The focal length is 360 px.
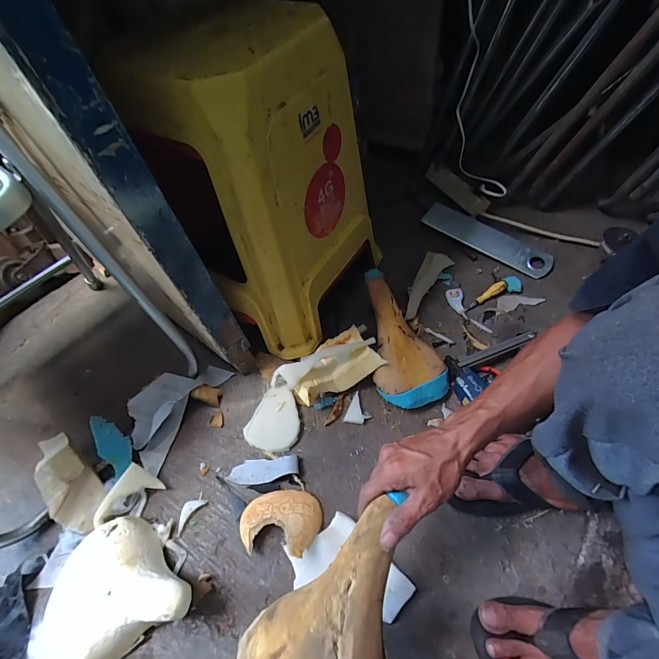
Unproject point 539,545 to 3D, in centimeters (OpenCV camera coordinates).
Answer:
(30.8, 31.8, 53.0)

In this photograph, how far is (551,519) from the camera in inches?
21.59

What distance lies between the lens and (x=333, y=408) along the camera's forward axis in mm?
667

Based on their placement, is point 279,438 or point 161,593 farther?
point 279,438

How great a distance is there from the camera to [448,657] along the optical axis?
463mm

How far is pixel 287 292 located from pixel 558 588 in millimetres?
585

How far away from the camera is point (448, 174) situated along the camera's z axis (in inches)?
38.95

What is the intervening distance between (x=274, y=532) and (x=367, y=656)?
0.250m

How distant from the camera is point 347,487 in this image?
59.1 cm

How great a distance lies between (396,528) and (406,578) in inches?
8.71

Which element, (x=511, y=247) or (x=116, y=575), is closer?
(x=116, y=575)

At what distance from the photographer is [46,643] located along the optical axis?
1.605 ft

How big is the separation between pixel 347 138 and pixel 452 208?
430 millimetres

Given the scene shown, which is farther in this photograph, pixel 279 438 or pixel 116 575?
pixel 279 438

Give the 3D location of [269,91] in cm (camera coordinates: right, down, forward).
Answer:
(-7.2, -28.3, 42.8)

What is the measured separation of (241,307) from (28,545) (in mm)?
507

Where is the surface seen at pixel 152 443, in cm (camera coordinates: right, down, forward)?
(-31.7, 20.4, 64.4)

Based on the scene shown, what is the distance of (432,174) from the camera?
99.1 centimetres

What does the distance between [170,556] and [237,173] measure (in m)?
0.565

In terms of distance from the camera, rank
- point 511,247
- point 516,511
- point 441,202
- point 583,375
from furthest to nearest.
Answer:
1. point 441,202
2. point 511,247
3. point 516,511
4. point 583,375

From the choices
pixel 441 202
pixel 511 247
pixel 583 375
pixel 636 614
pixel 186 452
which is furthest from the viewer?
pixel 441 202

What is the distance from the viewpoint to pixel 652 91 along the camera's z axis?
68.2 cm

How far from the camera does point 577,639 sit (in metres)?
0.417
